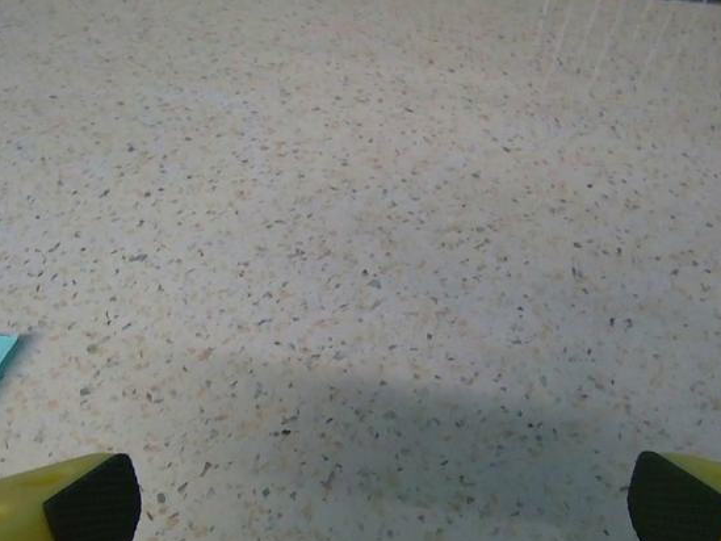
What's the z-distance of point (700,240) from the camera?
It's 22.3 centimetres away.
Would point (342,63) be farther from the viewpoint than point (310,385)?
yep
which is deeper point (24,347) or point (458,50)
Point (458,50) sits farther back.
